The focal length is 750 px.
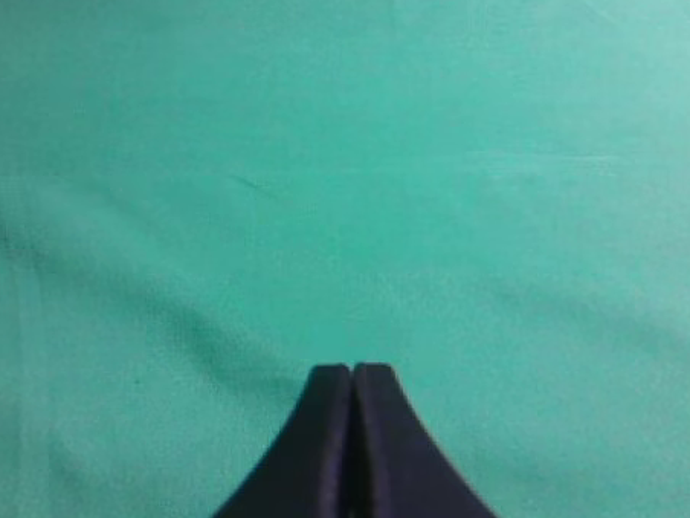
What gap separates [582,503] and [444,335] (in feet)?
0.264

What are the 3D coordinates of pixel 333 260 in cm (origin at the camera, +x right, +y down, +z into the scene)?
(-0.5, 0.1, 33.4)

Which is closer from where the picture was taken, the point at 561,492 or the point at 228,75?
the point at 561,492

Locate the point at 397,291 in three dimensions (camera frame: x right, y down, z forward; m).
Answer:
(0.022, 0.014, 0.320)

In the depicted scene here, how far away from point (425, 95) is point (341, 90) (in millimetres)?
49

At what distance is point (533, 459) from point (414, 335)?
0.218 feet

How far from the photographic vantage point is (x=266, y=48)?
0.478m

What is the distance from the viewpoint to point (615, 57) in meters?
0.455

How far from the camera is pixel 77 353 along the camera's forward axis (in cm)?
30.5

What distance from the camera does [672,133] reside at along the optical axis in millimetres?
397

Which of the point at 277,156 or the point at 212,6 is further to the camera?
the point at 212,6

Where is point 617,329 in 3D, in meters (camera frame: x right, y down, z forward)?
(0.108, 0.028, 0.301)

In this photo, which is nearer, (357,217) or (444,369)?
(444,369)

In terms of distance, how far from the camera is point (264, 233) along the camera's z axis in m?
0.349

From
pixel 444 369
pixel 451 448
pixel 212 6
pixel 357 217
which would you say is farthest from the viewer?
pixel 212 6

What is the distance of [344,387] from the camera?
0.355ft

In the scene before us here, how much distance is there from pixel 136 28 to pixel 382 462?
475 millimetres

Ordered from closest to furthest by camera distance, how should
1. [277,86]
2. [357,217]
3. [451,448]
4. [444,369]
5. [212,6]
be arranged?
1. [451,448]
2. [444,369]
3. [357,217]
4. [277,86]
5. [212,6]

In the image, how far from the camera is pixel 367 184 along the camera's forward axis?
1.225 ft

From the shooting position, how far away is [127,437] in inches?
10.83

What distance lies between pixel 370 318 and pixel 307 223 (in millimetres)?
67

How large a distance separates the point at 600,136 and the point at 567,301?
0.410 ft

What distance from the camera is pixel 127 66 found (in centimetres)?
46.8
